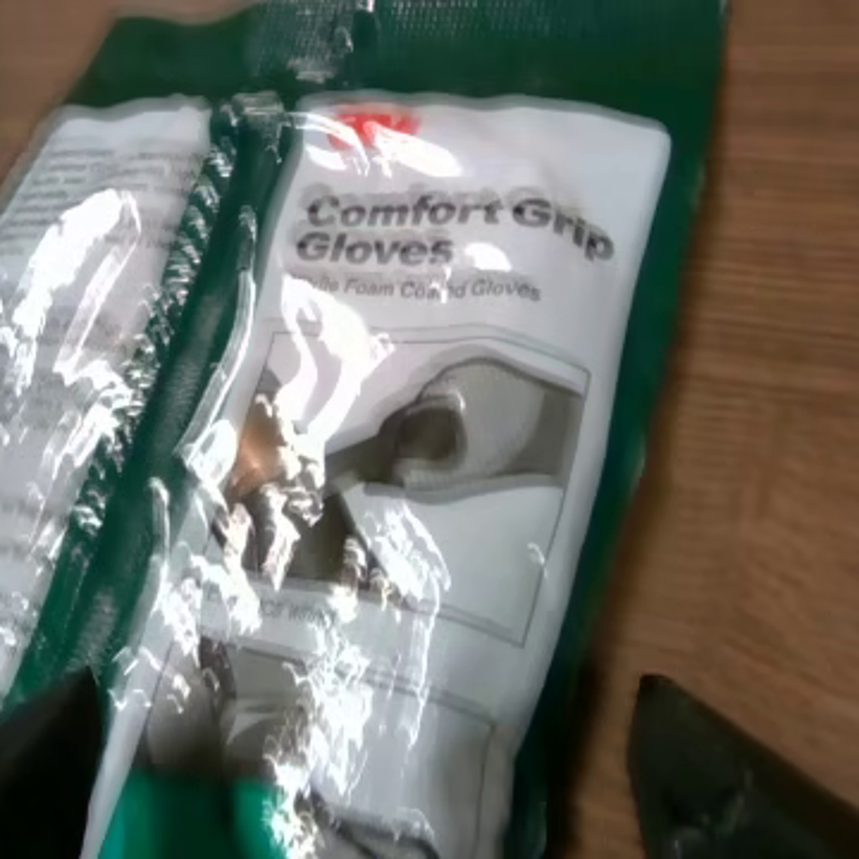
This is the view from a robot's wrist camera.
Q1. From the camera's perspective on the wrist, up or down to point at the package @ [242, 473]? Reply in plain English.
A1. It has to go up to point at the package @ [242, 473].

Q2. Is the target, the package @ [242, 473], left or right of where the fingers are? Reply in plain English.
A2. That's left.

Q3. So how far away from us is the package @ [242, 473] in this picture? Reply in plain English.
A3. About 11.1 centimetres.

